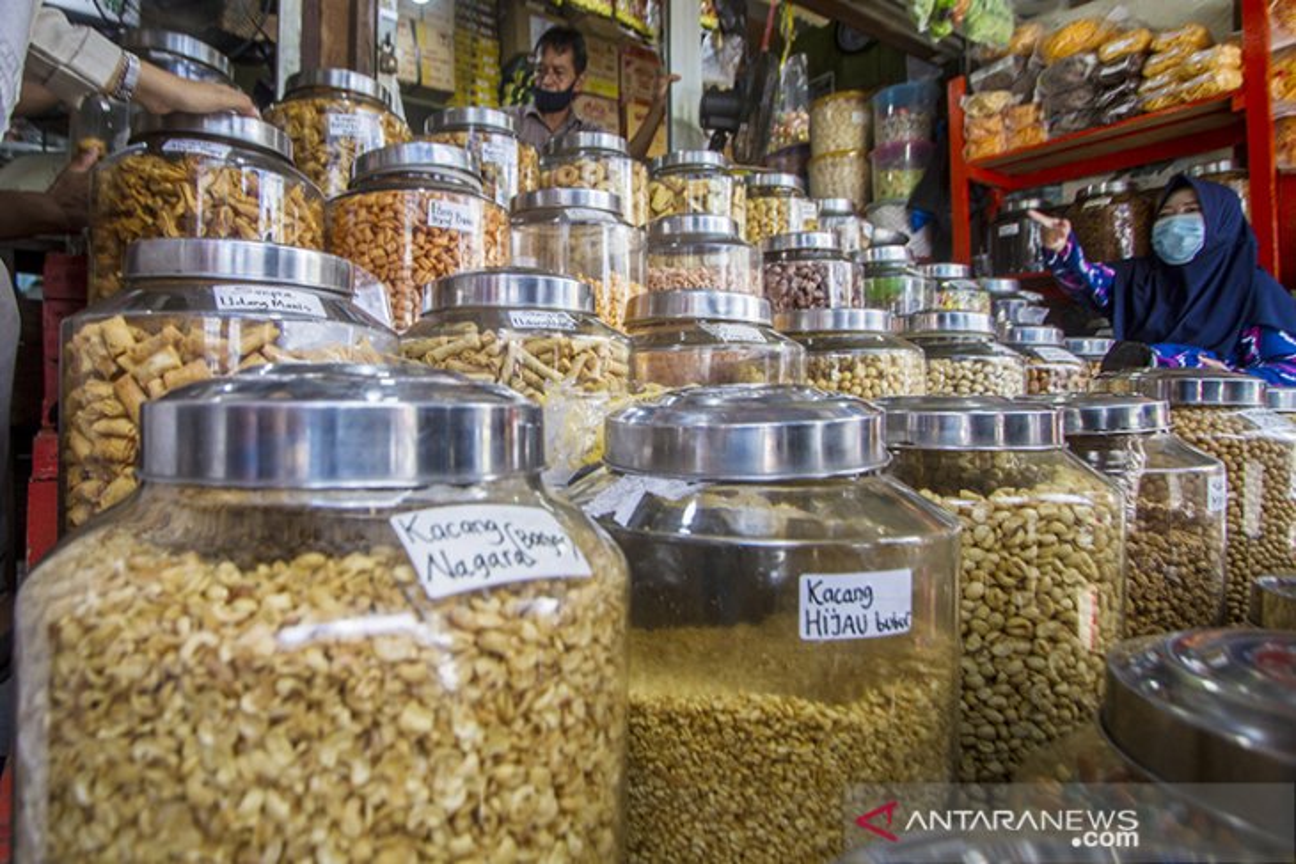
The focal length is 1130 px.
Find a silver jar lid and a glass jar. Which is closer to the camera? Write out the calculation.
Silver jar lid: at (339, 432), depth ≈ 48.9 cm
Glass jar: at (1018, 568), depth ≈ 78.3 cm
Comparison: 48.9 < 78.3
Answer: silver jar lid
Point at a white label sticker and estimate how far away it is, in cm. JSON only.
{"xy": [487, 547], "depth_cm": 51.4}
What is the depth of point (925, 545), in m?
0.670
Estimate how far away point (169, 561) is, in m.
0.502
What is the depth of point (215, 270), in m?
0.743
